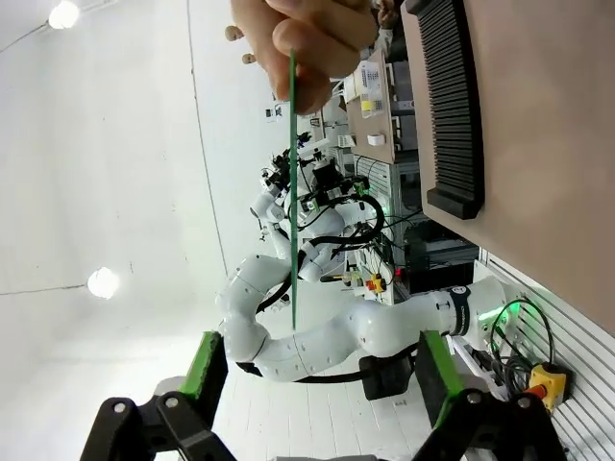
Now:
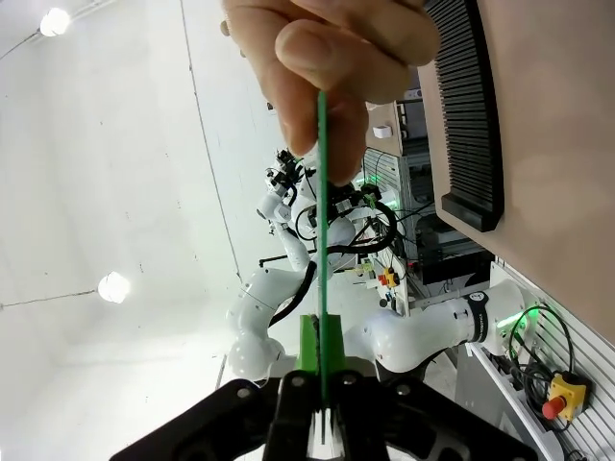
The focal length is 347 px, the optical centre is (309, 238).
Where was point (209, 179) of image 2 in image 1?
[204, 183]
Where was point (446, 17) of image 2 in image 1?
[435, 24]
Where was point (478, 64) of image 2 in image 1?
[463, 65]
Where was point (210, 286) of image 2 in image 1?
[199, 290]
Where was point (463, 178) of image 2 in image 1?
[448, 172]
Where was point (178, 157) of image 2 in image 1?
[174, 160]
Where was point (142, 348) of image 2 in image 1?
[128, 347]
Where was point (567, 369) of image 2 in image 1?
[547, 360]
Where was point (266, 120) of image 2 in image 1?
[264, 127]
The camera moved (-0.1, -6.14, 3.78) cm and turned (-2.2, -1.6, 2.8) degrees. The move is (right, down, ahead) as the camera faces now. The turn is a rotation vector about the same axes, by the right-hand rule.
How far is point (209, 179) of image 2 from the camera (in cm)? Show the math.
In image 1: (204, 183)
Lens distortion: small
Corrected for the turn = (204, 183) rotated by (2.2, 1.6, -2.8) degrees = (211, 175)
Shift in y = 175 - 179 = -4 px, too small to triangulate
Depth ≈ 484.4 cm
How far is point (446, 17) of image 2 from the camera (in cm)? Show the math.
In image 1: (435, 24)
Lens distortion: too large to triangulate
Depth ≈ 51.4 cm
